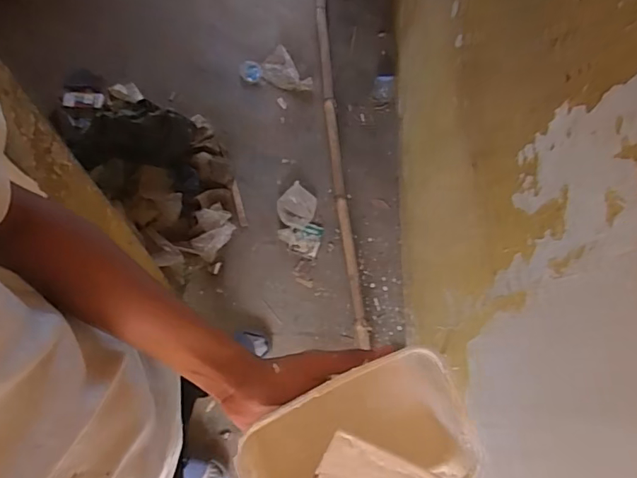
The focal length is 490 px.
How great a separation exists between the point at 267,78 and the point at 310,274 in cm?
74.5

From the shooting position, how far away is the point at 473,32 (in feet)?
3.62

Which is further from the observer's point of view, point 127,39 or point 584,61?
point 127,39

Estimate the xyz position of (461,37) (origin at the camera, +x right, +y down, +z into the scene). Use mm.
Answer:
(327, -462, 1133)

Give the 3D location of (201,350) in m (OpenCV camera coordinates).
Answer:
(-0.101, 0.096, 0.417)

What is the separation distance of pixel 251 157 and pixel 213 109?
0.766 feet

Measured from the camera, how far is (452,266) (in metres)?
1.38

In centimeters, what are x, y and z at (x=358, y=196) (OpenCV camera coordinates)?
(14.0, -15.3, 175.5)

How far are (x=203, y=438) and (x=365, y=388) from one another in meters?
1.10

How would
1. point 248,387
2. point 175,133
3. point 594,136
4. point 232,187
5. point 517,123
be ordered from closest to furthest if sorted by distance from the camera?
point 248,387 < point 594,136 < point 517,123 < point 175,133 < point 232,187

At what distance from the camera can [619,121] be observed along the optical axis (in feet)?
1.96

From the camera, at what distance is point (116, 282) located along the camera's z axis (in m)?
0.41

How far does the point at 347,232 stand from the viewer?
1617mm

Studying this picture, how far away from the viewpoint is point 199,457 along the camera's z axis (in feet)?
4.38

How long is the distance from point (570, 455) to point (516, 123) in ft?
1.92

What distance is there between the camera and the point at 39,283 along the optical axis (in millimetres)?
396

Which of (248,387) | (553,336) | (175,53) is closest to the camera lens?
(248,387)

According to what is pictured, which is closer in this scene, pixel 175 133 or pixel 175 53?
pixel 175 133

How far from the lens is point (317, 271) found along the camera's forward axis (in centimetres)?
157.6

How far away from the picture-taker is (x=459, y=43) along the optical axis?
44.75 inches

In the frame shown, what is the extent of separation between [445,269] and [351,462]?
3.741 feet

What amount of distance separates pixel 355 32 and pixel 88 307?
1.76m

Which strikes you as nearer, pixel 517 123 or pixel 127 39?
pixel 517 123
